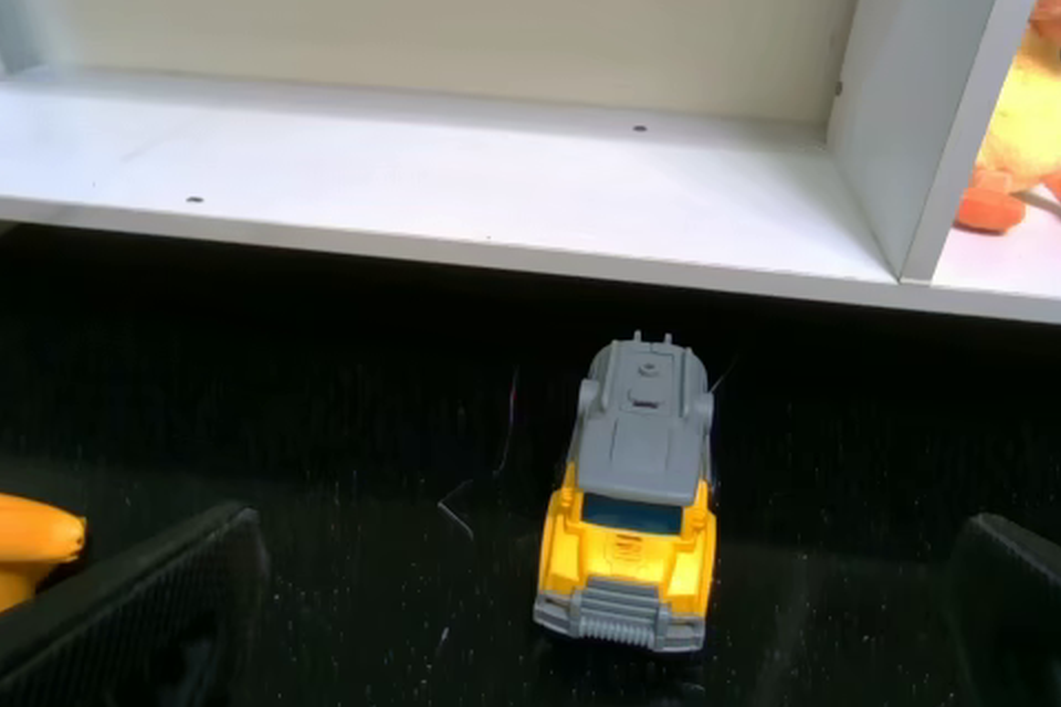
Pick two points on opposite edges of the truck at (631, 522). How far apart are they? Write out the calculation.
True size ≈ 10.5 cm
Opposite edges: (616, 638), (656, 343)
Apparent size = √((656 − 616)² + (638 − 343)²) = 298 px
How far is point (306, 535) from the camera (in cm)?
28.2
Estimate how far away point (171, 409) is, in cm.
33.9
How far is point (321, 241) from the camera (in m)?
0.309
